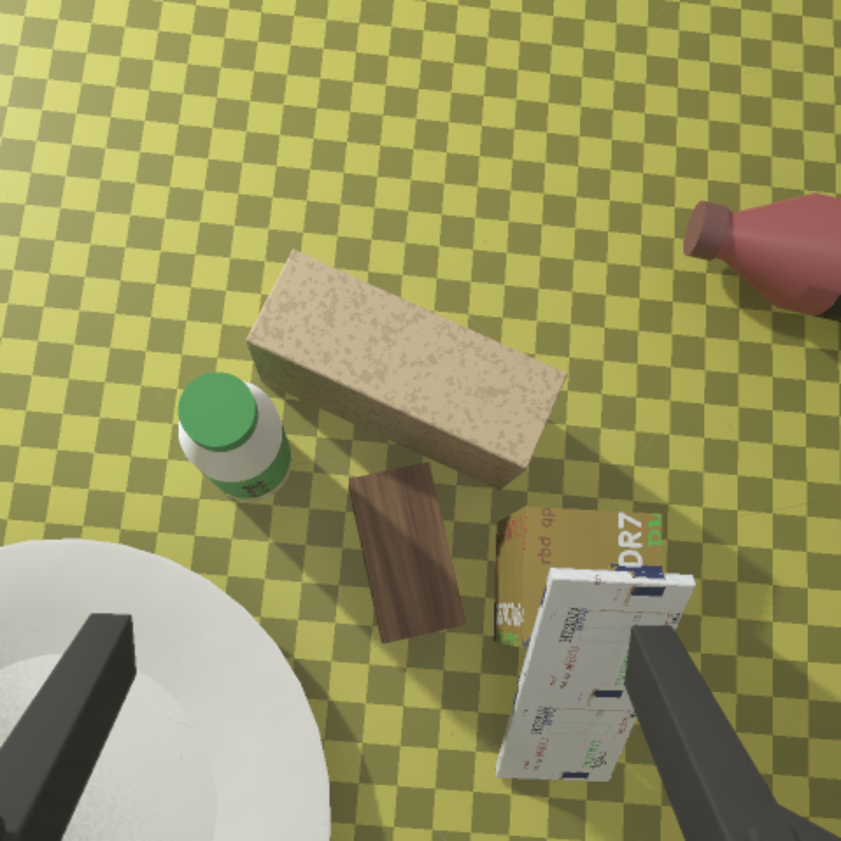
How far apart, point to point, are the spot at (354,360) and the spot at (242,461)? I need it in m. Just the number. 0.072
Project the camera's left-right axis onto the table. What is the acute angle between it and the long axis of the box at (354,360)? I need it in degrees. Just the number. 24
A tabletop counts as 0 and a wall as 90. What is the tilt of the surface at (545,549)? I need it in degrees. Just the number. 0
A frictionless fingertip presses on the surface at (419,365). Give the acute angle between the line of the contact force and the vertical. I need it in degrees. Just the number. 0
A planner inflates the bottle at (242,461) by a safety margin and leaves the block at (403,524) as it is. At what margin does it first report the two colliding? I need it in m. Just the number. 0.032
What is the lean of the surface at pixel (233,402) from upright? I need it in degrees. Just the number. 90
